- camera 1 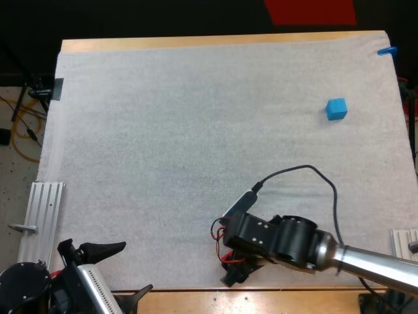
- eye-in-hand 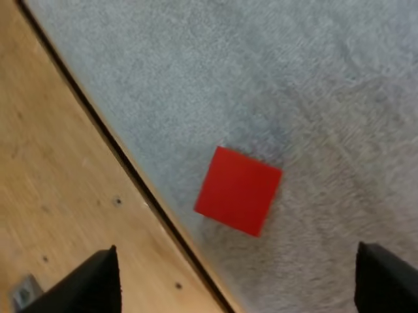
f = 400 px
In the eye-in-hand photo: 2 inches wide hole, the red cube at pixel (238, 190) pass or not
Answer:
Yes.
